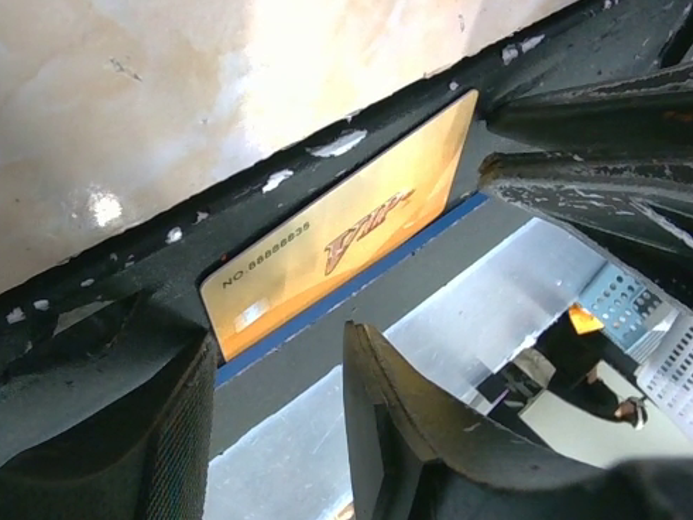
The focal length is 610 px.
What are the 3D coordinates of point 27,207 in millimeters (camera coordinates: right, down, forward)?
(-45, -7, 82)

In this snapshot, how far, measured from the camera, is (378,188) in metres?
0.15

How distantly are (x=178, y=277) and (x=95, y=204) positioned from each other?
0.03 metres

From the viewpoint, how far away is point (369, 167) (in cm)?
14.4

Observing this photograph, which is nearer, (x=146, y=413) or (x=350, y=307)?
(x=146, y=413)

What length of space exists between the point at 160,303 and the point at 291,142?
4.2 cm

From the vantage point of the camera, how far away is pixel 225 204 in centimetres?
11.5

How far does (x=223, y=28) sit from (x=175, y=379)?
58mm

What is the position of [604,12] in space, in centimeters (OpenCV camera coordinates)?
(7.4, -7.2, 18.4)

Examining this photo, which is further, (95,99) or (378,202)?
(378,202)

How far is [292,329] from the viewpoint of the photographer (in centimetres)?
17.4

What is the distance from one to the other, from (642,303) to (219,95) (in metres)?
0.70

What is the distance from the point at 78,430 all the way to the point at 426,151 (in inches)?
4.35

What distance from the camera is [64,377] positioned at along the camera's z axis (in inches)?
4.50

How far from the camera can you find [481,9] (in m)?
0.14

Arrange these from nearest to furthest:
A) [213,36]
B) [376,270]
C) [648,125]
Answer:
1. [213,36]
2. [648,125]
3. [376,270]

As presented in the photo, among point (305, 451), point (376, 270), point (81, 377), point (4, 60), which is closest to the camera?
point (4, 60)

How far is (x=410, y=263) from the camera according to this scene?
0.663 ft

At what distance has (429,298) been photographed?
0.822 feet

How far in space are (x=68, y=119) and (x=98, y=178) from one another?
13 mm

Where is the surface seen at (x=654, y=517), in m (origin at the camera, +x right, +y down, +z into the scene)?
(0.017, 0.015, 0.036)

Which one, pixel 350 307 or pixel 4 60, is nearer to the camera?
pixel 4 60

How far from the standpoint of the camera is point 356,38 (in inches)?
4.34
